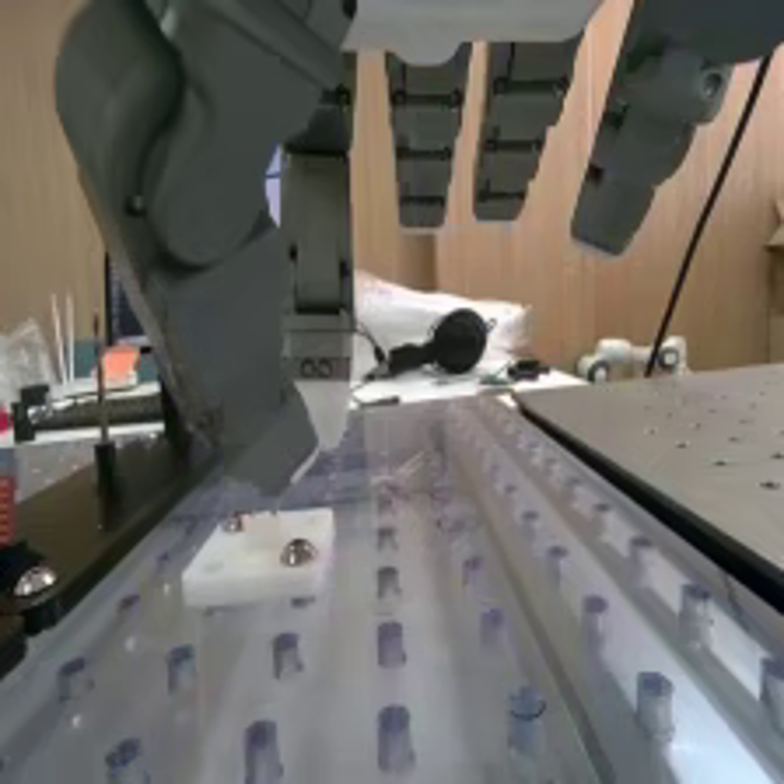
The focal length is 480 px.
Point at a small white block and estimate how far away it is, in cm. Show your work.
Pixel: (229, 568)
Edges: (191, 563), (331, 553)
Size in pixels = √((331 − 191)² + (563 − 553)²) = 140 px
True size ≈ 4.0 cm
Distance from the camera = focal length × true size ÷ size in pixels = 480 × 4.0 ÷ 140 = 13.7 cm
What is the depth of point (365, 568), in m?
0.142
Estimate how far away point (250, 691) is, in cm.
10.0
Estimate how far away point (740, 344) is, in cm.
278.2
